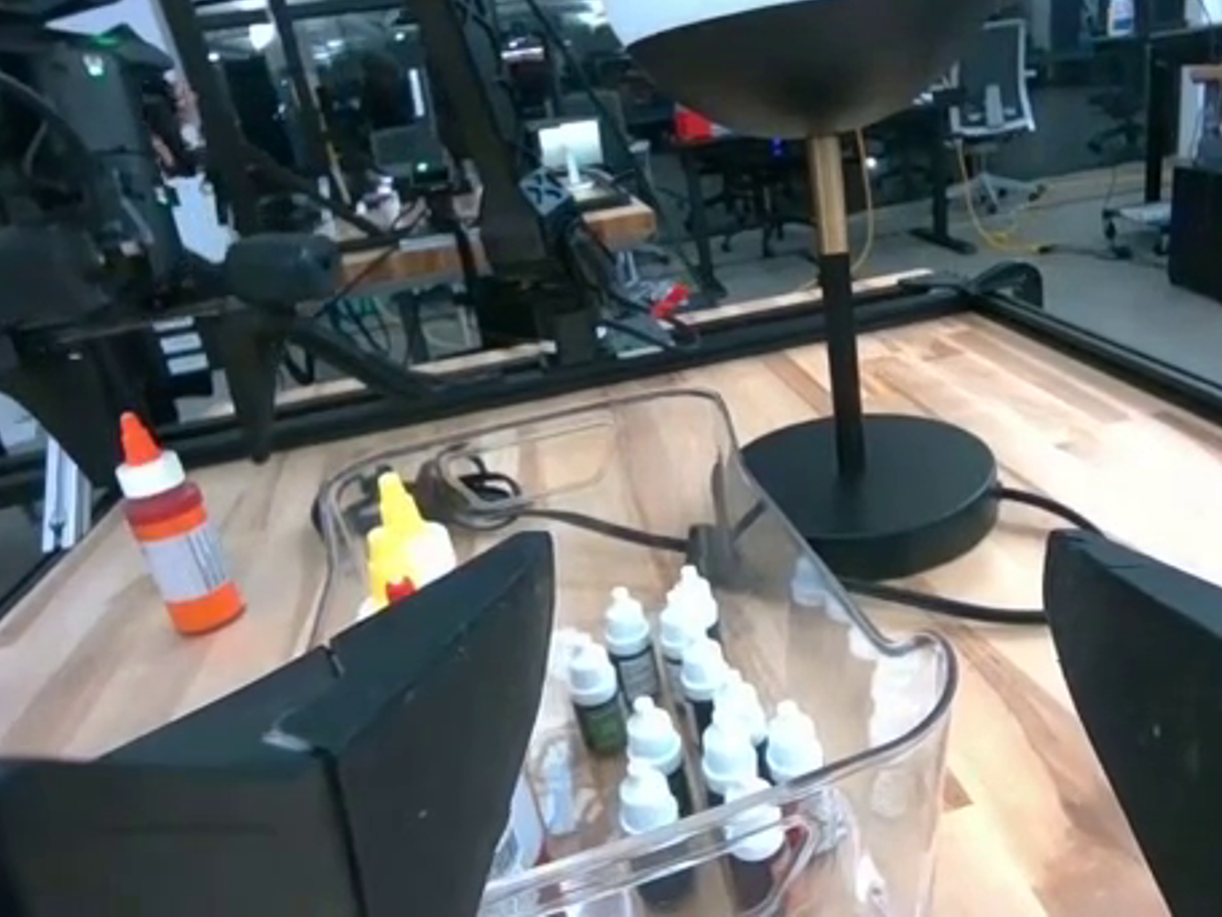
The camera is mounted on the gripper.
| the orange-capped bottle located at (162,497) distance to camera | 0.436 m |
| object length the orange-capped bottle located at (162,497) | 0.118 m |
